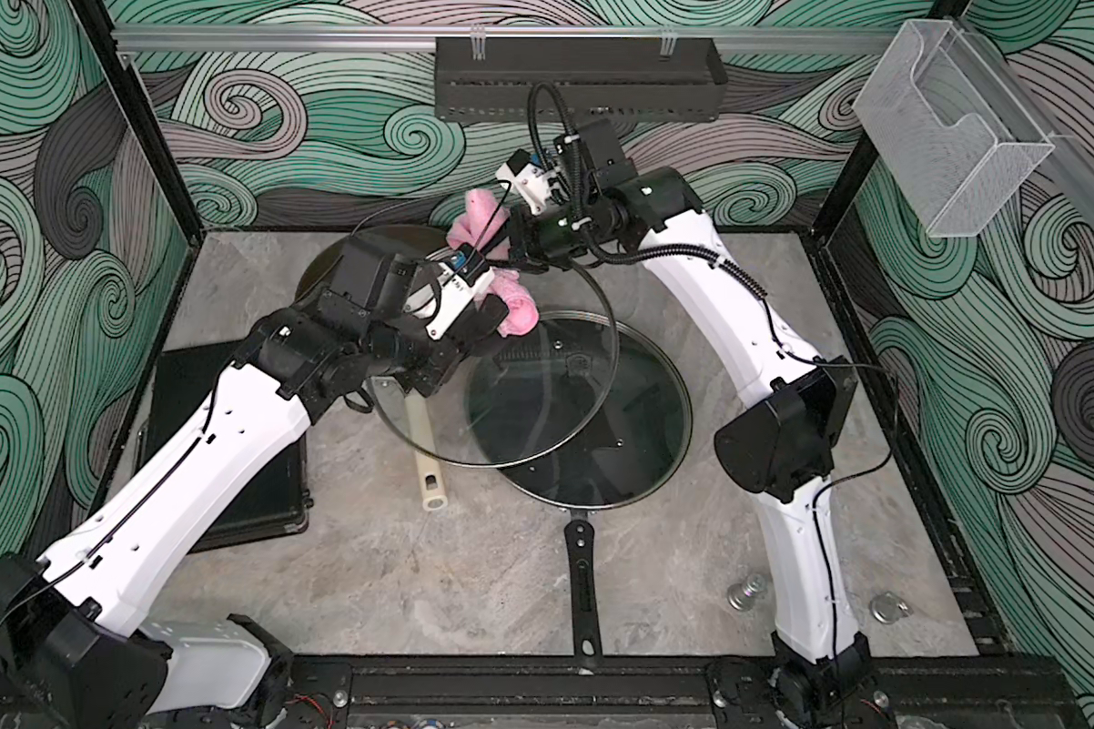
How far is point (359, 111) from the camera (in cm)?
109.1
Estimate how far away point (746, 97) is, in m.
1.067
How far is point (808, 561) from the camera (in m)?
0.611
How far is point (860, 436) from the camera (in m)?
0.966
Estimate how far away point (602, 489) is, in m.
0.952
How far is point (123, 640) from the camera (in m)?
0.412
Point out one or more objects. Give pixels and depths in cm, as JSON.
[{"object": "small metal knob", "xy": [740, 596], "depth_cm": 80.4}]
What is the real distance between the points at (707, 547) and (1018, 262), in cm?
53.3
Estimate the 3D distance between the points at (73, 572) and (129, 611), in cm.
4.1
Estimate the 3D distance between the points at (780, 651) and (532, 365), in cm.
49.1
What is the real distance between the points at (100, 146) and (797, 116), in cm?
110.3
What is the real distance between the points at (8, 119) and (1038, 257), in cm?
125.5
